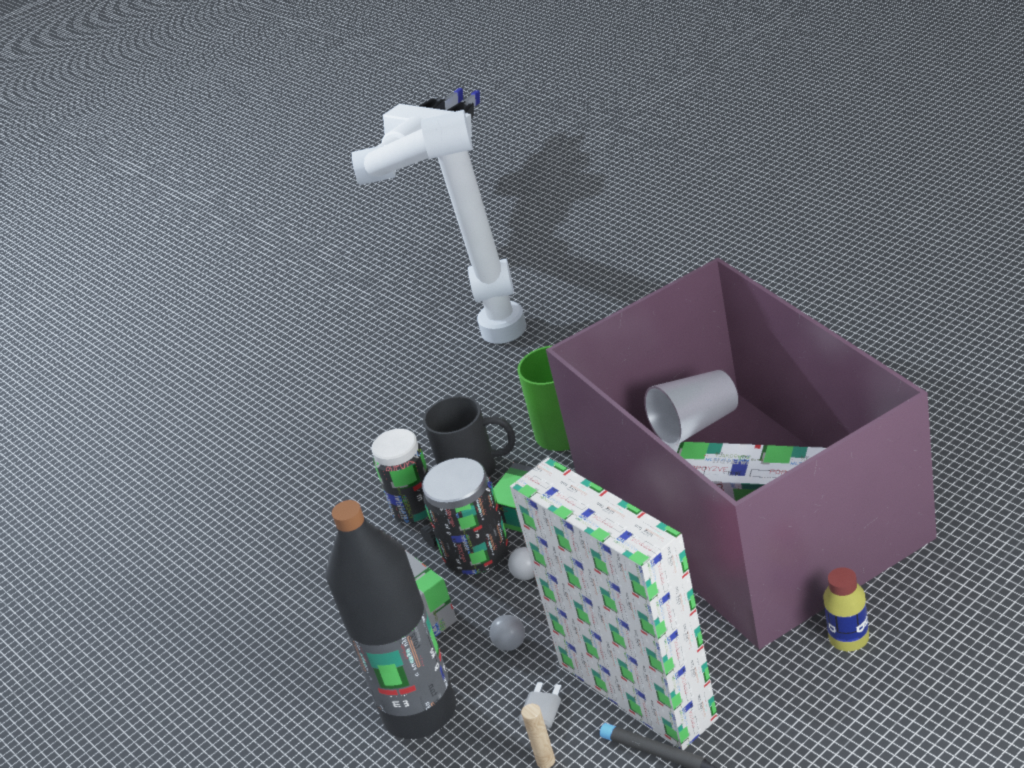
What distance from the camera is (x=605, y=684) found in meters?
1.758

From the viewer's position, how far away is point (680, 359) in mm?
2054

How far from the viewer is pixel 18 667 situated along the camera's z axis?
2.015 meters

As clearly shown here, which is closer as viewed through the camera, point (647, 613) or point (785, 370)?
point (647, 613)

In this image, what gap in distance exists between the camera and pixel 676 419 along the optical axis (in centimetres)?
199.7

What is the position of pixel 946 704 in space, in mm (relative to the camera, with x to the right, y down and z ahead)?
(455, 336, 1674)

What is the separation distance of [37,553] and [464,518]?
0.656m

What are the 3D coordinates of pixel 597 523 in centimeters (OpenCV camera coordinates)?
(8.5, 13.9, 159.0)

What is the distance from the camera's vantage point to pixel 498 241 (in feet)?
8.418

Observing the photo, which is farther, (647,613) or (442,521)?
(442,521)

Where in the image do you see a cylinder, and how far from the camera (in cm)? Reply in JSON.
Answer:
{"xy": [538, 735], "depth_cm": 168.5}

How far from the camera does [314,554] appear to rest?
206.6 centimetres

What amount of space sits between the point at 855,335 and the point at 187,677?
3.259 ft

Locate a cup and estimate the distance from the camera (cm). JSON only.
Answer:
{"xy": [689, 405], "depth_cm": 193.2}

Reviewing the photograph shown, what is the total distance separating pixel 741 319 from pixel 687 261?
400mm

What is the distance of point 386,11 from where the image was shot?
3.366 meters

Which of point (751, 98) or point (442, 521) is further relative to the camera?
point (751, 98)

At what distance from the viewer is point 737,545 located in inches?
66.85

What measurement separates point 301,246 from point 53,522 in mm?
681
